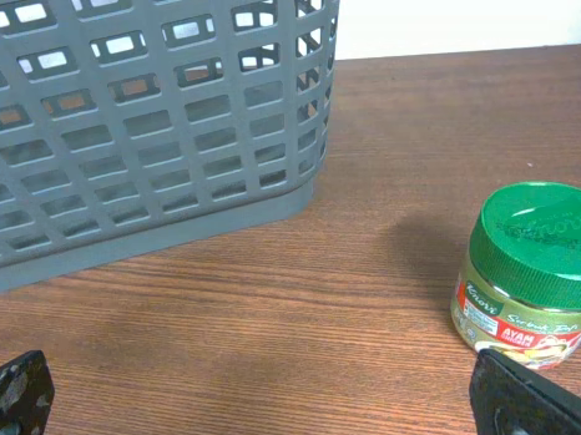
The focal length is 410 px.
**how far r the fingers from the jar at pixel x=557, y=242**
162 mm

